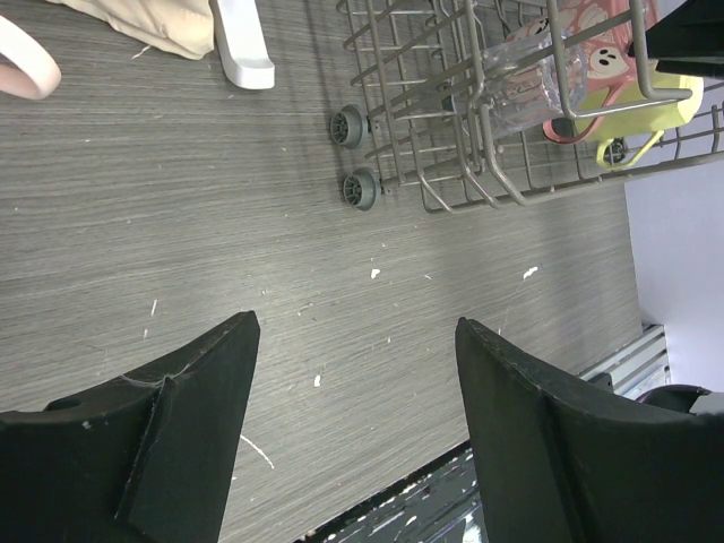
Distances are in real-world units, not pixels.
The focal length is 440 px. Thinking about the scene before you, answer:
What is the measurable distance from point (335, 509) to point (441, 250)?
10.00 inches

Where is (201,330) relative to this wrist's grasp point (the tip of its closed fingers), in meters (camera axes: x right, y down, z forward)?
(-0.109, 0.023, 0.157)

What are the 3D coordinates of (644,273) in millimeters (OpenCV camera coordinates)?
(485, 0, 756)

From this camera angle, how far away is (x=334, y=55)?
380mm

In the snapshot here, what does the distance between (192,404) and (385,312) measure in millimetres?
313

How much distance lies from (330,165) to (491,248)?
0.709 feet

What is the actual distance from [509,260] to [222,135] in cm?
34.1

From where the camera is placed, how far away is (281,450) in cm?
33.7

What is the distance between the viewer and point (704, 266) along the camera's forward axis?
2.247ft

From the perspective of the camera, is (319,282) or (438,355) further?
(438,355)

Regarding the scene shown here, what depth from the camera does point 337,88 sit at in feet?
1.251

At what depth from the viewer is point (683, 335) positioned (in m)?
0.732

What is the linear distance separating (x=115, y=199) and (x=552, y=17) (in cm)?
27.1

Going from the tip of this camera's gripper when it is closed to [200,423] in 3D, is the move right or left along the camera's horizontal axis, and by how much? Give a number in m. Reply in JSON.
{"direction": "left", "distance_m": 0.034}

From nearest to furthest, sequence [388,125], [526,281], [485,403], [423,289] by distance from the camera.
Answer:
[485,403], [388,125], [423,289], [526,281]

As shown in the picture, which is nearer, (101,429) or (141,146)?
(101,429)

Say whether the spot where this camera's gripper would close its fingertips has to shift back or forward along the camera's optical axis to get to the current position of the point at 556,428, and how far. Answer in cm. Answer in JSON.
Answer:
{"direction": "back", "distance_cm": 7.5}

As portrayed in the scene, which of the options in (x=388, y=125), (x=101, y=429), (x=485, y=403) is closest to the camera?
(x=101, y=429)

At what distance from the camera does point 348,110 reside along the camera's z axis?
0.357 m

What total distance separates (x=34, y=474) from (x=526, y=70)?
38.8 cm

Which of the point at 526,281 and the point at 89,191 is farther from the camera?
the point at 526,281

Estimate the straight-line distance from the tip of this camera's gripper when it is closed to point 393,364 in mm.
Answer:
264

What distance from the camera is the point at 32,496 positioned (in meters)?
0.053

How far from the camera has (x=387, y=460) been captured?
0.395 m

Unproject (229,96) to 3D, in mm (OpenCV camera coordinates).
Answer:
(-98, -130, 324)

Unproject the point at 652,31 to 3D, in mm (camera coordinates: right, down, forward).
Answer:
(229, -191, 345)

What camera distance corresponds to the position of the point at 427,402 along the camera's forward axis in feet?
1.396
